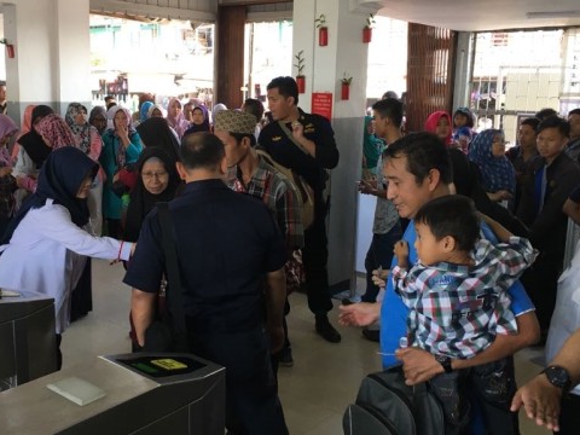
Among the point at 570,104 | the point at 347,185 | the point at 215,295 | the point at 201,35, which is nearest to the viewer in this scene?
the point at 215,295

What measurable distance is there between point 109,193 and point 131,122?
1085 mm

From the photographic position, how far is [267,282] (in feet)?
7.49

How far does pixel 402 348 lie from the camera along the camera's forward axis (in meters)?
1.69

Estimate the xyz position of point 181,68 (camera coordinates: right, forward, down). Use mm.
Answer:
(-2251, 12694, -3105)

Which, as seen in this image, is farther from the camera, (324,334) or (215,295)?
(324,334)

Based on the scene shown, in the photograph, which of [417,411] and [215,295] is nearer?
[417,411]

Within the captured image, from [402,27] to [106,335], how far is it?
7779 millimetres

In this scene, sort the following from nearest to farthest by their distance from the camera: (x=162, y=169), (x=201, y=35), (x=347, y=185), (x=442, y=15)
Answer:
(x=162, y=169) < (x=347, y=185) < (x=442, y=15) < (x=201, y=35)

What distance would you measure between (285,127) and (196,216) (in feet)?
6.72

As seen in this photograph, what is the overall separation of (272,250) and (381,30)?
920 centimetres

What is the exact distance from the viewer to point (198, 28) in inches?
460

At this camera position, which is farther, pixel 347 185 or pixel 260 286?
pixel 347 185

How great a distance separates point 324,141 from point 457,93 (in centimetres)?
631

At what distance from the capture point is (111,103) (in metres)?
8.17

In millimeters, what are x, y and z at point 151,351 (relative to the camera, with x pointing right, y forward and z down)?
(-422, 1857, 408)

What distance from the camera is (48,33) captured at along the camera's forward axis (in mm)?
7462

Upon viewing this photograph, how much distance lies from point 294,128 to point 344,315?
83.4 inches

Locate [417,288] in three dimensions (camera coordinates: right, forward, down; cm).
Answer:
(33, 162, 18)

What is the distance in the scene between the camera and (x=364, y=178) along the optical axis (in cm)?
590

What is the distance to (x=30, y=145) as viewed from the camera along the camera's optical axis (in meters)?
4.73

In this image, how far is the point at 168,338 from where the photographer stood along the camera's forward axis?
6.21 feet

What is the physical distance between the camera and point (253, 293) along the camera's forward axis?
82.2 inches
